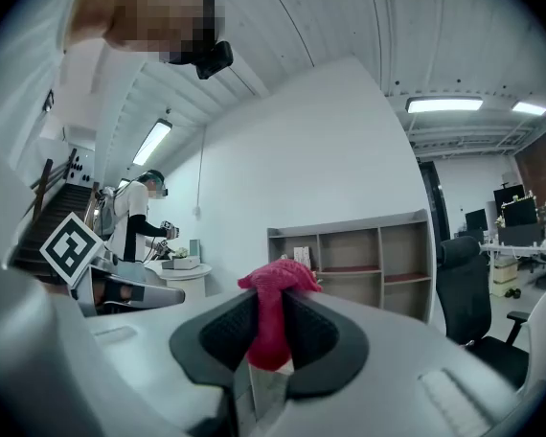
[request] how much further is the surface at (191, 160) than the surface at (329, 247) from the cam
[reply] approx. 98.1 cm
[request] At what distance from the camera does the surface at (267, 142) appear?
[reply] approx. 118.6 cm
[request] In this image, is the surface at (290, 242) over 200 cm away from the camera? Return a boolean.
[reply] false
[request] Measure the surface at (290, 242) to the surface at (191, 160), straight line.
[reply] approx. 184.0 cm
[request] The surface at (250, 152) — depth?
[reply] approx. 126.3 cm
